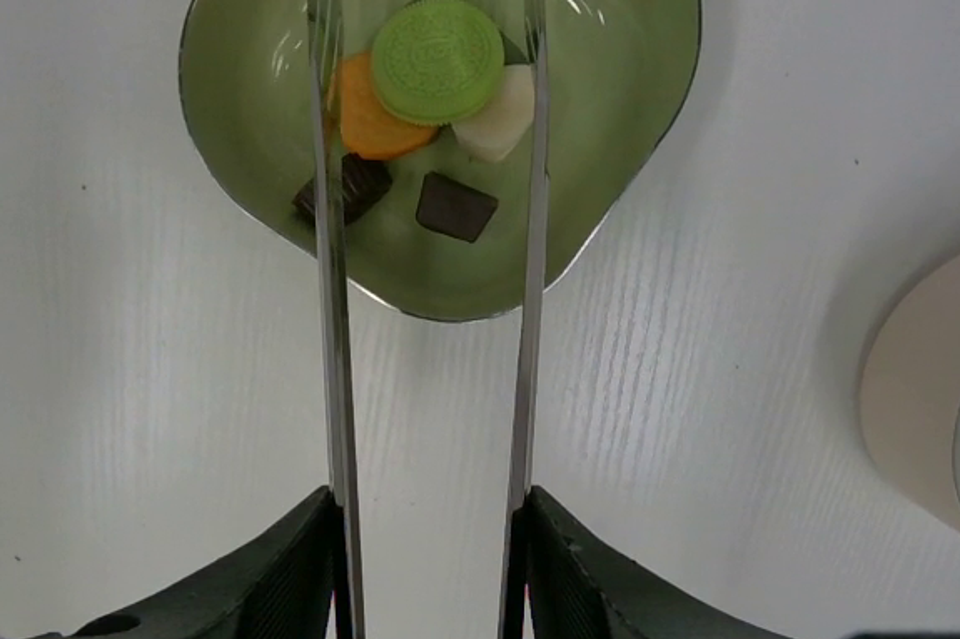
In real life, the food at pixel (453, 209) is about 2.4 cm long.
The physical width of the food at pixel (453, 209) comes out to 1.7 cm.
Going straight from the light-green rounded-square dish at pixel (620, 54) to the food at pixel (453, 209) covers 7.8 cm.
